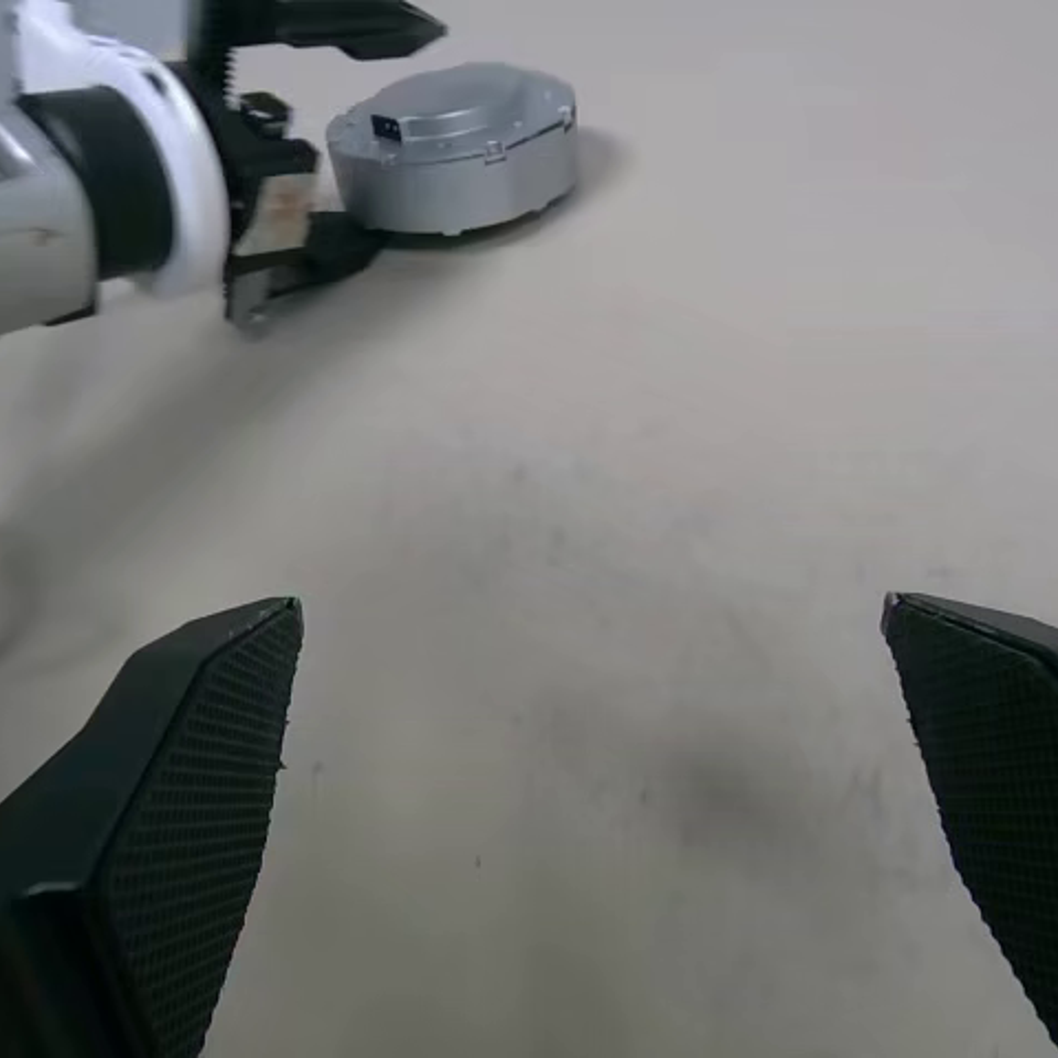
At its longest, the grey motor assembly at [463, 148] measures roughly 3.4 inches.
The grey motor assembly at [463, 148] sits 11.4 inches from the camera.
